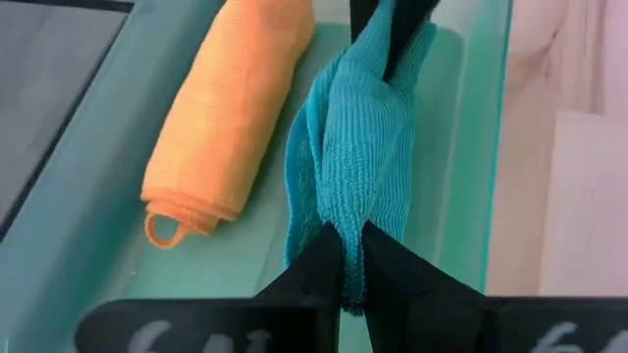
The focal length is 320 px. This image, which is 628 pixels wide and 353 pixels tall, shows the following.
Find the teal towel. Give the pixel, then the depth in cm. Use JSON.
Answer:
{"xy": [358, 158], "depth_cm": 10.4}

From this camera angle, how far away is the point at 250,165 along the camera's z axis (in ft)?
0.516

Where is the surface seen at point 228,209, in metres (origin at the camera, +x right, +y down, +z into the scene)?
(-0.042, 0.014, 0.150)

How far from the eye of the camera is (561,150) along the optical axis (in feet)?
0.462

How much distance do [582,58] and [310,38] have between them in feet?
0.455

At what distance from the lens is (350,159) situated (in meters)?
0.104

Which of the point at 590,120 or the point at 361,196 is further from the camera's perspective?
the point at 590,120

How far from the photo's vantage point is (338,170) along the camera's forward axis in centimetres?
10.3

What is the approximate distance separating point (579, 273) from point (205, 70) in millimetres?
187

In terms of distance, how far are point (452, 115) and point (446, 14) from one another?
0.203ft

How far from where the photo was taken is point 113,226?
16.3 cm

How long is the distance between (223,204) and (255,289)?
44mm

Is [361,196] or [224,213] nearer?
[361,196]

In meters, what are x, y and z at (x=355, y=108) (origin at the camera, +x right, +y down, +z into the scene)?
(0.014, -0.025, 0.111)

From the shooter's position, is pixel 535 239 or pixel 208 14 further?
pixel 208 14

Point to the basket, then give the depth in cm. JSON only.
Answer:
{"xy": [89, 246], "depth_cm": 15.5}

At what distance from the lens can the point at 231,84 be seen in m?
0.154

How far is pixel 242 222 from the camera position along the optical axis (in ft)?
0.538

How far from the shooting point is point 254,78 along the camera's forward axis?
0.516 ft
